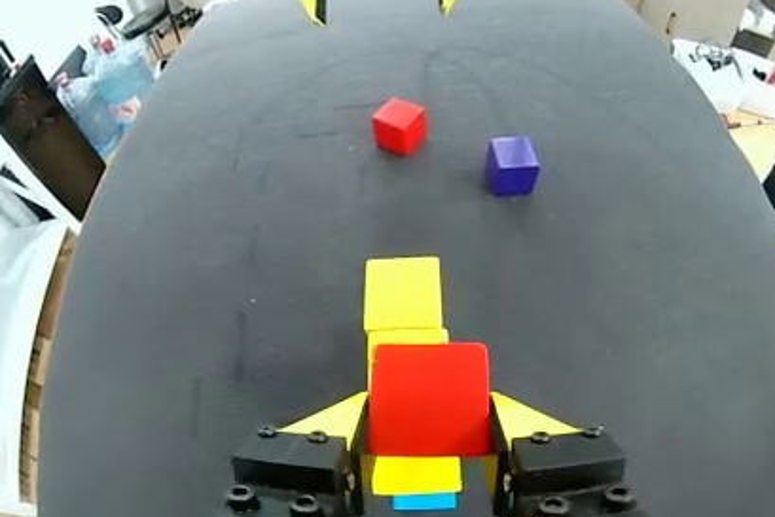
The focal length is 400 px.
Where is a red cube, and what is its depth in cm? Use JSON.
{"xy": [398, 124], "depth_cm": 29.3}
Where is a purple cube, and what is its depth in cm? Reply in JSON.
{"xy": [512, 167], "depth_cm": 26.7}
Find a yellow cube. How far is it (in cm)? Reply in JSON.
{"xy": [402, 286], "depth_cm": 15.8}
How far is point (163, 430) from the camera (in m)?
0.204
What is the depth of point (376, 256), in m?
0.269
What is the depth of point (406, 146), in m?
0.306
